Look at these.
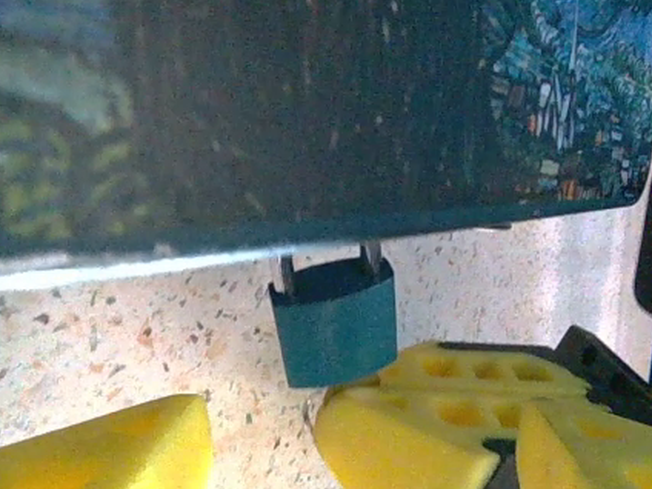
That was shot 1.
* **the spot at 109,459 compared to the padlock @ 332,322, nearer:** the spot at 109,459
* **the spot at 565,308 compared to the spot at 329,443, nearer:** the spot at 329,443
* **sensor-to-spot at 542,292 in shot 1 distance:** 32.1 cm
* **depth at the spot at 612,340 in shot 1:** 46.3 cm
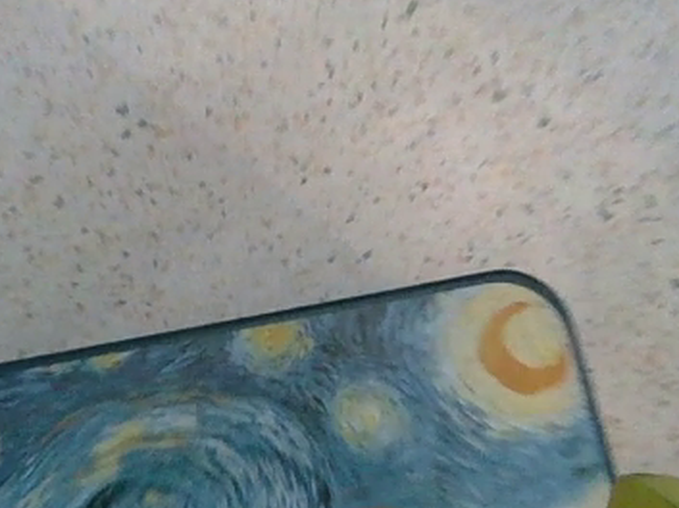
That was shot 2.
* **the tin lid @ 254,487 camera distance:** 15.6 cm
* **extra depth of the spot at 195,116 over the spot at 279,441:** 9.2 cm
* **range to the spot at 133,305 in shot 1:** 12.7 cm
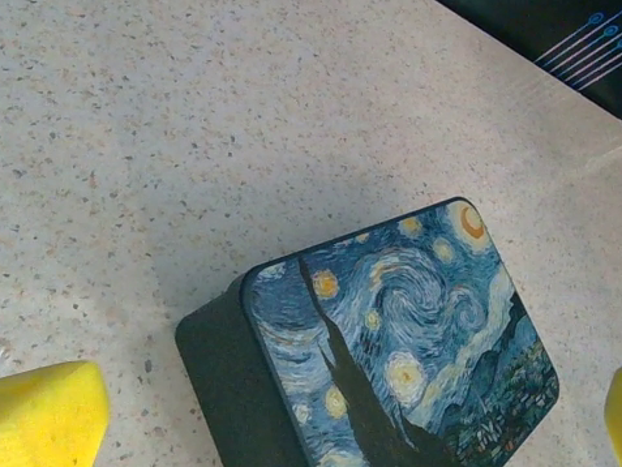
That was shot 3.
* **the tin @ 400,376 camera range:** 22.2 cm
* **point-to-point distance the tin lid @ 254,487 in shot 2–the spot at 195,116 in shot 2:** 13.9 cm
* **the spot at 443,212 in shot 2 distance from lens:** 25.5 cm
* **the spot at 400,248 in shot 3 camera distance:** 25.1 cm
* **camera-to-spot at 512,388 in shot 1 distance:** 14.8 cm
